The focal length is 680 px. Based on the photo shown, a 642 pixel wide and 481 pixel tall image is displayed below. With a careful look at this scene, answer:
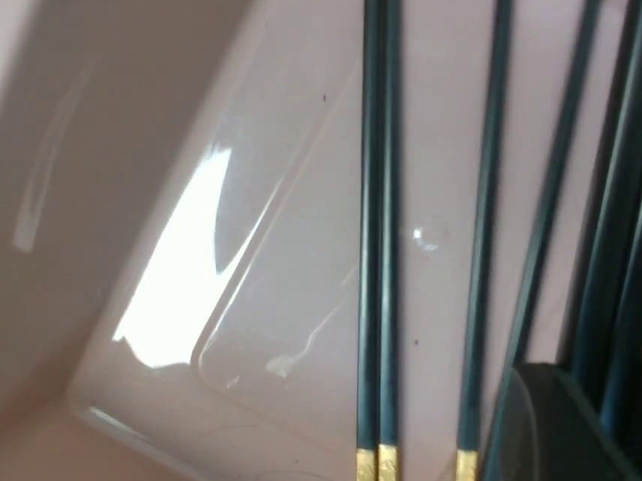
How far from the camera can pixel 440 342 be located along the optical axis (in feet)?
0.771

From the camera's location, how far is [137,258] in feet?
0.773

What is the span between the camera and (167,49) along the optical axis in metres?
0.185

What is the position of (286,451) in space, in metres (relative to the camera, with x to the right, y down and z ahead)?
(-0.013, 0.078, 0.248)

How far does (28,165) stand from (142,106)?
0.042m

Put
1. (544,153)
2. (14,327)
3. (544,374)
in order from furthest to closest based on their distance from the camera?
(544,153) → (14,327) → (544,374)

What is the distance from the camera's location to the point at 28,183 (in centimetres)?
16.1

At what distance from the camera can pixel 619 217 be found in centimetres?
10.5

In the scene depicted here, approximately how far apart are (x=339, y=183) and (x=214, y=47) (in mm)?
58

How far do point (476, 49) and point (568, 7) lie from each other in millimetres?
29

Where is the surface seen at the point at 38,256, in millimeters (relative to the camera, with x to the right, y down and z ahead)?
(-75, 4, 182)

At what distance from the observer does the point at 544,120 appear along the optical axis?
0.707 ft

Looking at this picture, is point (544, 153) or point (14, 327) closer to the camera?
point (14, 327)

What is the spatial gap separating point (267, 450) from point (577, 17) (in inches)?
7.09

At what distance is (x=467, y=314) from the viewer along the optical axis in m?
0.232

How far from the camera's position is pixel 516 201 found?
0.729 ft

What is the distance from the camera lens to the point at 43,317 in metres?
0.203

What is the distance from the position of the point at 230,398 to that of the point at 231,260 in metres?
0.052

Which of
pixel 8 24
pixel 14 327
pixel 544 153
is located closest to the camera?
pixel 8 24

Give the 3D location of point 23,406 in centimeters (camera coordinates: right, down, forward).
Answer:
(-9.6, 5.4, 22.1)

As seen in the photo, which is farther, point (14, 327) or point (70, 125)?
point (14, 327)

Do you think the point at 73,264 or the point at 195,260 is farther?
the point at 195,260

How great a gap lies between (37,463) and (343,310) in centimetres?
11.2
